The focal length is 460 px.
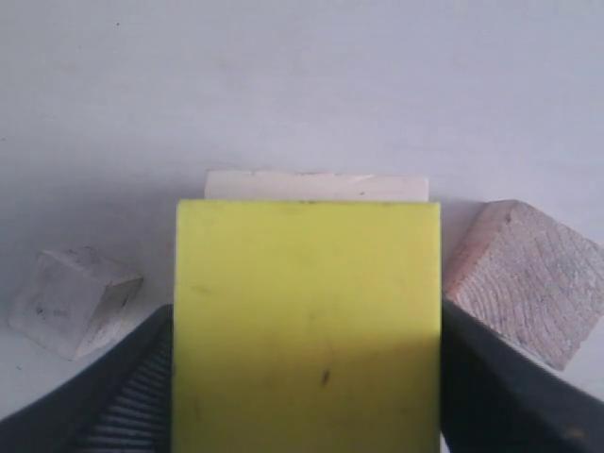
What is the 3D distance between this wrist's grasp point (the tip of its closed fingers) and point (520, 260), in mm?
106

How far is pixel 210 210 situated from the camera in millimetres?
97

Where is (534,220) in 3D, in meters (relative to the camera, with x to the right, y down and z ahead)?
(0.091, 0.005, 0.182)

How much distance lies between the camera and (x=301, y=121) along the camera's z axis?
246 mm

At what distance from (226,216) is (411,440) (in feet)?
0.178

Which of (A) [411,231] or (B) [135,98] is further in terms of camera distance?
(B) [135,98]

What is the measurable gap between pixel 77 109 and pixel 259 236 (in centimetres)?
21.3

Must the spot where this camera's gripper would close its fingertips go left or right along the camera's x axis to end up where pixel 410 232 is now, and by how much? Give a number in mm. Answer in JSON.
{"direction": "right", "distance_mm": 21}

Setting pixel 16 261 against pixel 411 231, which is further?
pixel 16 261

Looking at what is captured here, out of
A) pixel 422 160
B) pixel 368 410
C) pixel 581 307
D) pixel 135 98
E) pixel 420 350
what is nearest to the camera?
pixel 368 410

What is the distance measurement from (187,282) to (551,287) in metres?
0.148

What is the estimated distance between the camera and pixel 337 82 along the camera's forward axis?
24.3cm

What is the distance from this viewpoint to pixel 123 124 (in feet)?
0.854

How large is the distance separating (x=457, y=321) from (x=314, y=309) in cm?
3.0

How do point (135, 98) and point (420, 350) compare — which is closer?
point (420, 350)

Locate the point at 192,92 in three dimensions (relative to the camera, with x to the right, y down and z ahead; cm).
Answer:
(-5.9, -6.3, 25.5)

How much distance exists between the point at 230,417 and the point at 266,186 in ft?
0.346

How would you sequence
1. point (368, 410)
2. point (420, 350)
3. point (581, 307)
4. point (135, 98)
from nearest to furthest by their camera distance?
point (368, 410)
point (420, 350)
point (581, 307)
point (135, 98)

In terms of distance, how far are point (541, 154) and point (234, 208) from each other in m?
0.188

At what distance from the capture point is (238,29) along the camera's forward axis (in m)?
0.251

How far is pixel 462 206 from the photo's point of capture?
23.4 centimetres

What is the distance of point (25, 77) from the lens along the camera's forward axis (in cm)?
26.9

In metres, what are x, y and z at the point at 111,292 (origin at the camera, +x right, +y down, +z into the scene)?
(-0.092, 0.041, 0.229)

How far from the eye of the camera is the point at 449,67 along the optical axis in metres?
0.235

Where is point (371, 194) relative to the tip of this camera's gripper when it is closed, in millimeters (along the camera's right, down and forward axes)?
(23, -38, 42)

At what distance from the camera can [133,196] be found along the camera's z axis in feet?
0.851

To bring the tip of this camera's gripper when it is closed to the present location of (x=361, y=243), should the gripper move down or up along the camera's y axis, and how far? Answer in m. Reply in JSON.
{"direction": "up", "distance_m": 0.026}
